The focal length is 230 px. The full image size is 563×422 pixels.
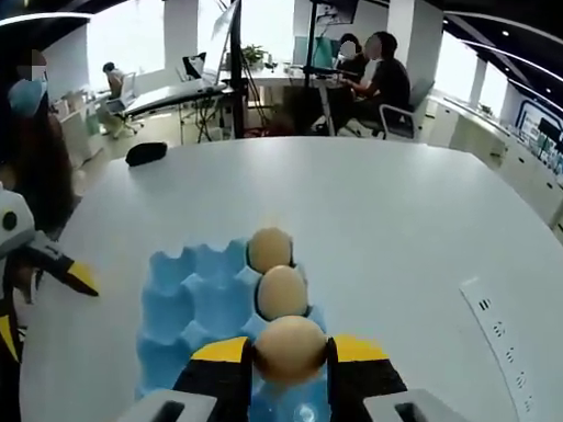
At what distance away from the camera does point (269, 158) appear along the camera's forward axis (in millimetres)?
439

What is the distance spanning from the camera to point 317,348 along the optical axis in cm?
9.7

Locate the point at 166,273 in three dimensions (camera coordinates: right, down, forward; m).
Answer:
(-0.111, 0.058, 0.196)

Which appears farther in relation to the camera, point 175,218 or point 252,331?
point 175,218

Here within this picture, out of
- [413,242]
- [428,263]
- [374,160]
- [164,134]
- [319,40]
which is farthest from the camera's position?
[164,134]

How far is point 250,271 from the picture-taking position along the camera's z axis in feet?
0.62

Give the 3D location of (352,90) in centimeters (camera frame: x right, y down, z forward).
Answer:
(60.8, -107.0, 176.3)

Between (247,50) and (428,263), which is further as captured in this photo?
(247,50)

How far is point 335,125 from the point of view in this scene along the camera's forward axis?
201.7cm

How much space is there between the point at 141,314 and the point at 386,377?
0.22 metres

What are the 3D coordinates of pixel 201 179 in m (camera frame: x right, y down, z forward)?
(-0.136, -0.056, 0.375)

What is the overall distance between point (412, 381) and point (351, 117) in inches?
82.31

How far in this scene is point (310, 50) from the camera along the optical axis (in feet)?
4.40

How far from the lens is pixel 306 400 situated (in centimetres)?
11.5

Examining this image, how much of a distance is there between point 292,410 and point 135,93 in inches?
194.56

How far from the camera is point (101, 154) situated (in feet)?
8.11

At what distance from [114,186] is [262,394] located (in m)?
0.43

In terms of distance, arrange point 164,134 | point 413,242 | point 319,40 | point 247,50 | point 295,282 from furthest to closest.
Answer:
point 164,134 > point 247,50 > point 319,40 > point 413,242 > point 295,282

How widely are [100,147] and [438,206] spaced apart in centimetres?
397.9

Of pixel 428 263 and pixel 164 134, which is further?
pixel 164 134

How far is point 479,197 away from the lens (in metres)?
0.39

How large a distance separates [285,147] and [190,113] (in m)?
3.67

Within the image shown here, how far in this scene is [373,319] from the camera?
0.630 feet
